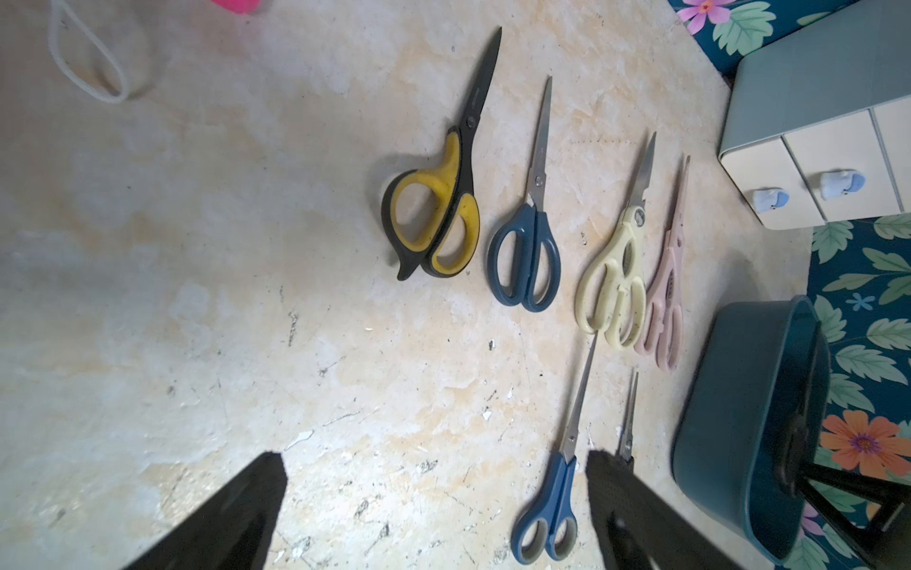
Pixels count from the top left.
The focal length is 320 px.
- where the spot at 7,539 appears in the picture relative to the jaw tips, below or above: below
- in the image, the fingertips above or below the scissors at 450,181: below
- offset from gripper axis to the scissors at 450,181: 0.6 cm right / 5.4 cm up
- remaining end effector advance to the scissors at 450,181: 13.9 cm
